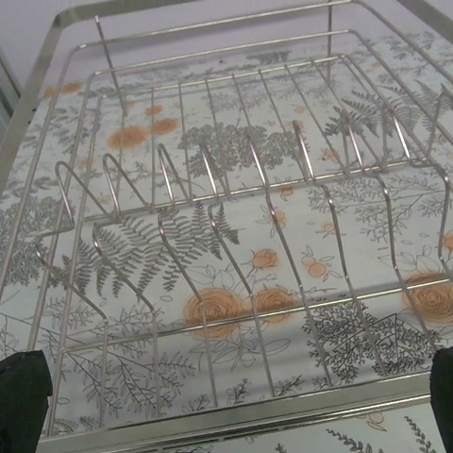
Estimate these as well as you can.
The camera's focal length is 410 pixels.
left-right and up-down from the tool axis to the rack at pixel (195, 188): 0.035m left, 0.053m down
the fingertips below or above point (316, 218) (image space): below
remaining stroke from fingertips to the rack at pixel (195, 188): 0.275m
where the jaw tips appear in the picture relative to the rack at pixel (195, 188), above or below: below
